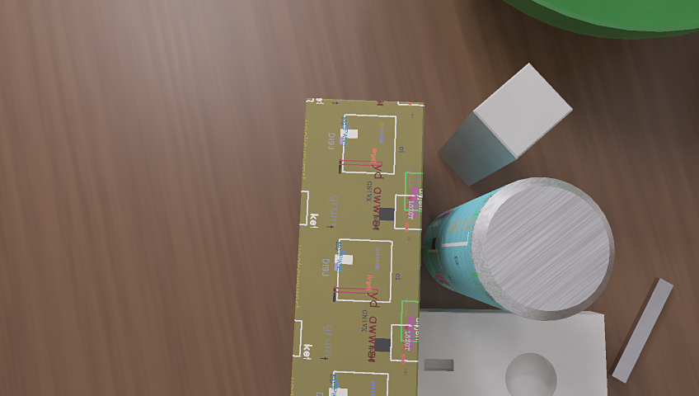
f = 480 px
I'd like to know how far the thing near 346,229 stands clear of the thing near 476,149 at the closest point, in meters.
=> 0.023
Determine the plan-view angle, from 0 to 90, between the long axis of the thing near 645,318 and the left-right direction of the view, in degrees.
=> 60
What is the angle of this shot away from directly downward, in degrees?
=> 6
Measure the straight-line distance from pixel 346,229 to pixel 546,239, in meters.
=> 0.082
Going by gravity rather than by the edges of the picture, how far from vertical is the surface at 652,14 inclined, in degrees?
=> 45
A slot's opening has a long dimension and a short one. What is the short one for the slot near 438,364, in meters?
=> 0.007
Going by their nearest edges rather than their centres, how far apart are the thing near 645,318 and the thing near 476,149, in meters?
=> 0.121
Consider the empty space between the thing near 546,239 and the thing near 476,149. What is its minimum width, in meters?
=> 0.014
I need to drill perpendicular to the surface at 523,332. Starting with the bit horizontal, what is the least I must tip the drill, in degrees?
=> 90
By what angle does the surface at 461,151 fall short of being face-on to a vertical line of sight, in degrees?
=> 90
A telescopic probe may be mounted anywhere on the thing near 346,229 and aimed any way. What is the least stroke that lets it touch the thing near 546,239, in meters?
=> 0.014
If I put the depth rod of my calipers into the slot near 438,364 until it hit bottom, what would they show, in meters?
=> 0.006
